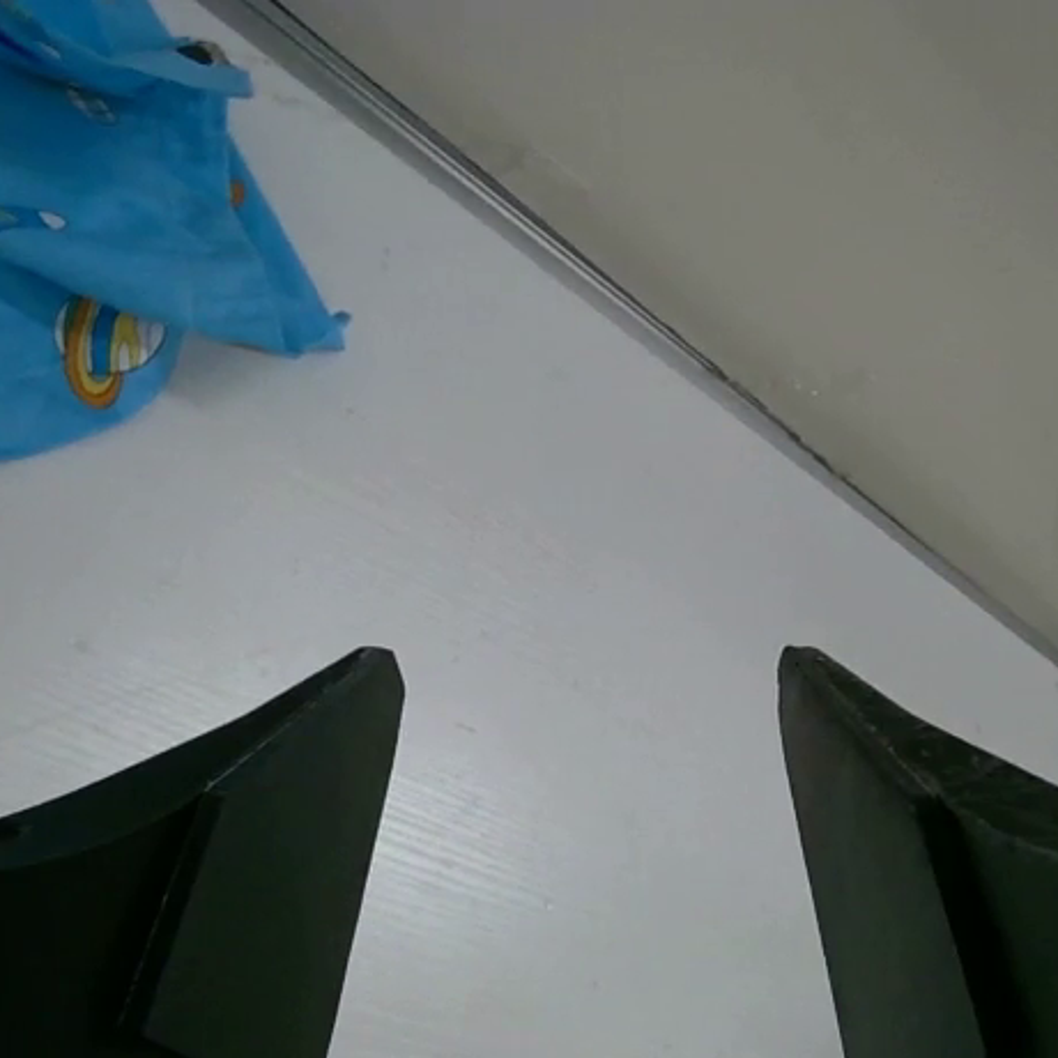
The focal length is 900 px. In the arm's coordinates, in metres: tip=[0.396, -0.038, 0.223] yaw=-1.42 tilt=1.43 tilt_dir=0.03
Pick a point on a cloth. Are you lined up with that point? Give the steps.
Cloth: at (72, 212)
Where the gripper would land if lowered straight down: (172, 845)
Offset right in the image ≈ -0.088 m
Offset up in the image ≈ 0.204 m
Image right, in the arm's axes = (cos(yaw), sin(yaw)) = (cos(-1.42), sin(-1.42)) = (0.150, -0.989)
Image up, in the arm's axes = (-sin(yaw), cos(yaw)) = (0.989, 0.150)
Move = offset right × image right + offset up × image up = -0.088 × (0.150, -0.989) + 0.204 × (0.989, 0.150) = (0.189, 0.118) m
Target = tip + move = (0.396, -0.038) + (0.189, 0.118) = (0.585, 0.080) m
Distance to move = √(0.189² + 0.118²) = 0.223 m
Lined up (within 0.02 m)? 0.223 ≥ 0.02, so no
